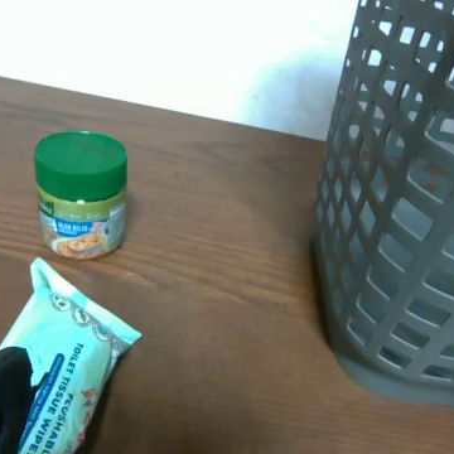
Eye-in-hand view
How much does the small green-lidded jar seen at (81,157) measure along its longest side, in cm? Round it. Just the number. 10
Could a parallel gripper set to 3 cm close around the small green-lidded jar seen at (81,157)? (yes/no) No
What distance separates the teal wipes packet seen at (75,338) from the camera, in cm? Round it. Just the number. 22
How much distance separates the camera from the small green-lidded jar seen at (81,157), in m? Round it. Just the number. 0.30
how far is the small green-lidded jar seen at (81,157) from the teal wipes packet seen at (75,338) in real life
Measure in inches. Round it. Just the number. 5
